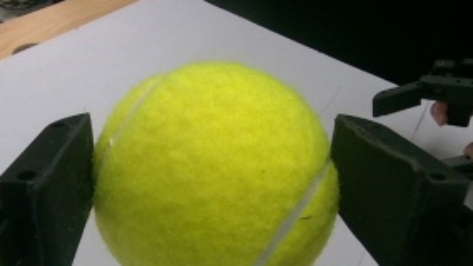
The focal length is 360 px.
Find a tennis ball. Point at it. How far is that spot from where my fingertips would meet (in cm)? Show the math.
Where the fingertips would meet: at (204, 154), depth ~ 10.8 cm
Tennis ball: at (216, 188), depth ~ 8.6 cm
Forward = object depth - fingertip depth = 8.6 - 10.8 = -2.2 cm
Right of the fingertips ~ 0.2 cm
Down from the fingertips ~ 0.9 cm
Distance = sqrt(forward**2 + right**2 + down**2) = sqrt((-2.2)**2 + 0.2**2 + 0.9**2) = 2.4 cm
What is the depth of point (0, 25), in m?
0.47
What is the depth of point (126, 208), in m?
0.10
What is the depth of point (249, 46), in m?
0.47
